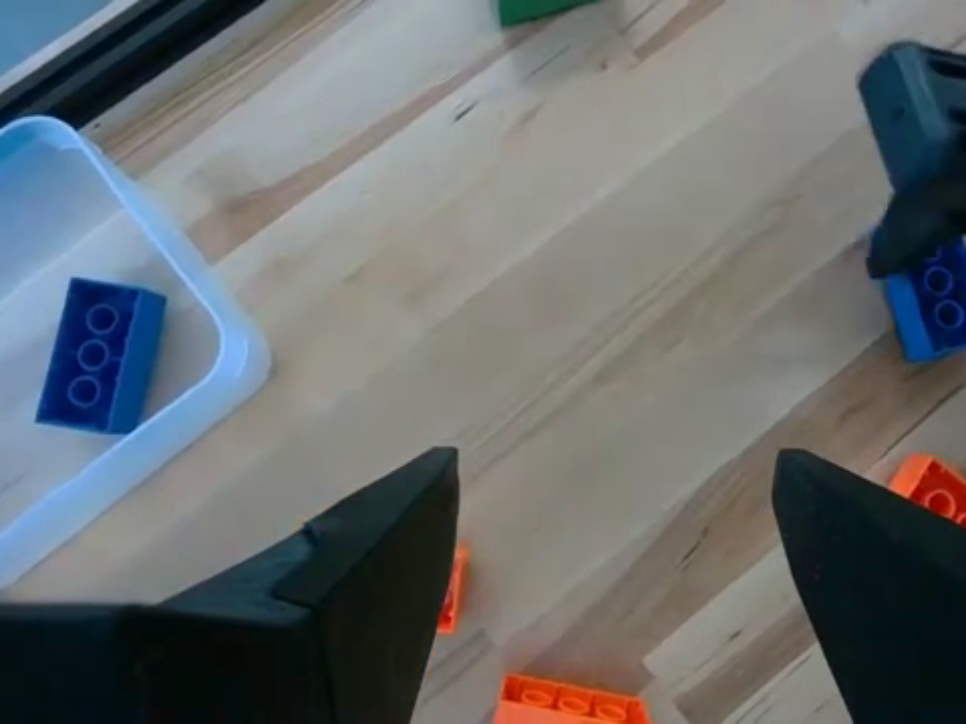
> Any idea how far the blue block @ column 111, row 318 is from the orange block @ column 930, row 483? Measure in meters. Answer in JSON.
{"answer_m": 0.366}
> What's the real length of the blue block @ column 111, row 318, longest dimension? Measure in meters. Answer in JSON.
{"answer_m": 0.062}
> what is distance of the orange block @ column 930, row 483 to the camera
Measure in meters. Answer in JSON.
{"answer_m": 0.283}
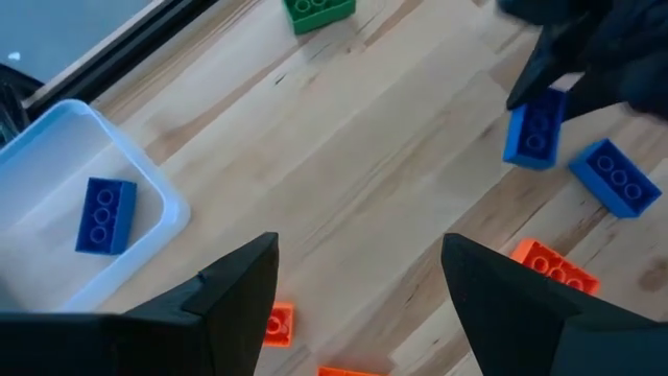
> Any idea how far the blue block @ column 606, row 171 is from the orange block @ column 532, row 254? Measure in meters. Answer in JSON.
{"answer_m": 0.100}
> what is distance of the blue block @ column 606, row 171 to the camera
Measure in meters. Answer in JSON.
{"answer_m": 0.291}
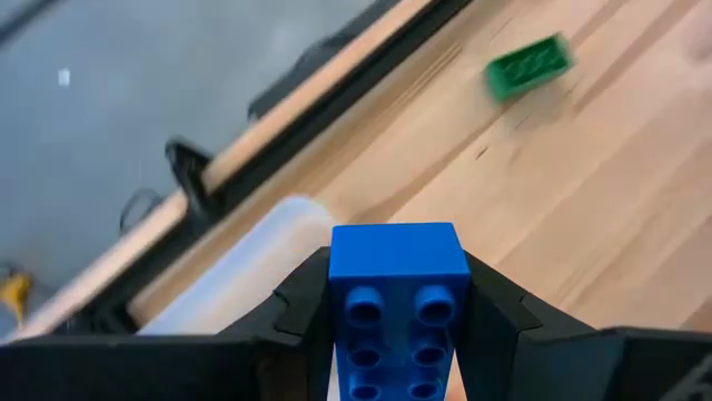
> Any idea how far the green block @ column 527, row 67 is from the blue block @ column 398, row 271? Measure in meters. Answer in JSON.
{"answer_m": 0.290}
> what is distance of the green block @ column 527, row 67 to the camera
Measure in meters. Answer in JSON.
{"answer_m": 0.304}
